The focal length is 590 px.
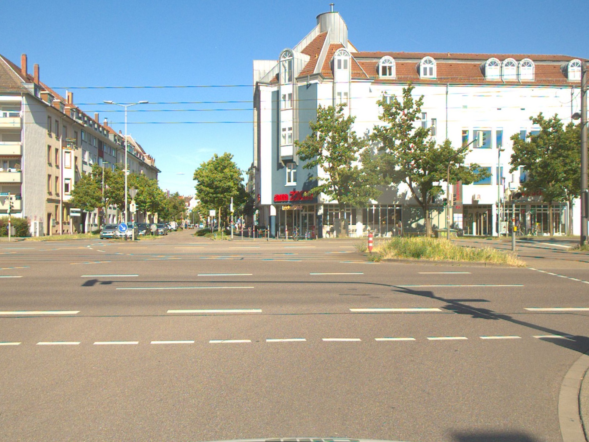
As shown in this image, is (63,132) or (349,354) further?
(63,132)

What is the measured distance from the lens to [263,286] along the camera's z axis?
12983 millimetres

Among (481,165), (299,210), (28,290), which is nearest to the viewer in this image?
(28,290)

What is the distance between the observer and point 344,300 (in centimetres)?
1093

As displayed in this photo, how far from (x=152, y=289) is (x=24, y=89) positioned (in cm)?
5685

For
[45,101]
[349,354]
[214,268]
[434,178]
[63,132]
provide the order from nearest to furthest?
[349,354] < [214,268] < [434,178] < [45,101] < [63,132]

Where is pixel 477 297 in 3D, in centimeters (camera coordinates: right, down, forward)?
(349, 138, 1144)

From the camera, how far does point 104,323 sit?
8.48 meters

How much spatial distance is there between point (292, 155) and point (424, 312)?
147 feet

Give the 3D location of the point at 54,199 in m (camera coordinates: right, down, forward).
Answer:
(-28.14, -2.38, 69.13)

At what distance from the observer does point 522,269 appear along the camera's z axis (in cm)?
1717

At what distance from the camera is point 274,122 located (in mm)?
55997

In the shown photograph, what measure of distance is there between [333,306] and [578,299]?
469 cm

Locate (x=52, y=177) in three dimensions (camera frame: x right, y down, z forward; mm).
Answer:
(-28179, -4810, 68545)

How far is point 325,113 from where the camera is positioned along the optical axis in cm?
4509

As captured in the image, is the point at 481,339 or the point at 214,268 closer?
the point at 481,339

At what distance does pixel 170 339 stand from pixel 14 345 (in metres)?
1.85

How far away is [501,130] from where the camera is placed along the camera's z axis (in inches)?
2243

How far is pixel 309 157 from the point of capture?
46.3 meters

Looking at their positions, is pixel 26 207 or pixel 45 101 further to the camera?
pixel 45 101

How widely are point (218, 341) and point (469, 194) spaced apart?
172 ft

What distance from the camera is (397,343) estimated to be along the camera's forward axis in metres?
7.37

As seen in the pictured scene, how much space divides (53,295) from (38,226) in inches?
2183
